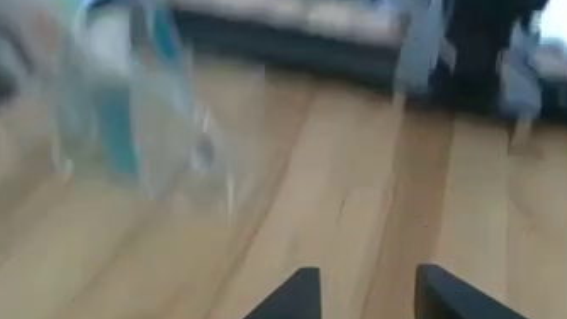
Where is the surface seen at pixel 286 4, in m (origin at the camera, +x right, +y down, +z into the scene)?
(0.004, -0.174, 0.626)

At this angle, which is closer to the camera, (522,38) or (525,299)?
(525,299)

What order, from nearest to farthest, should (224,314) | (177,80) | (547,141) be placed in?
(224,314) < (177,80) < (547,141)

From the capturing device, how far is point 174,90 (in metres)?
0.33

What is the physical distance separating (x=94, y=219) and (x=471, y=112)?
0.31 metres

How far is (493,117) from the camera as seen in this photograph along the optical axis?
460mm

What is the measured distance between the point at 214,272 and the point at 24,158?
0.17 metres

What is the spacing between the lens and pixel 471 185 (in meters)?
0.39

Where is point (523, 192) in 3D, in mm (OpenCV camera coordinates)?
(174, 24, 387)

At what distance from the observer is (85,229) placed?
0.35 m

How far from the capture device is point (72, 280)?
313 millimetres

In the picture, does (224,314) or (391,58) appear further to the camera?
(391,58)

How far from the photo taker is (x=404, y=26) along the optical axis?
1.916ft

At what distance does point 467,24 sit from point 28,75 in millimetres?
324

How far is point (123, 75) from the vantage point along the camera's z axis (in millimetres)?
332

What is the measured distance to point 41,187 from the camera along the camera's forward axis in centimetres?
37.5

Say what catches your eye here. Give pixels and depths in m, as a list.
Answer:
- tumbler [116,104]: 0.345 m

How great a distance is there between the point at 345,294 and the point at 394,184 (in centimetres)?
10.9
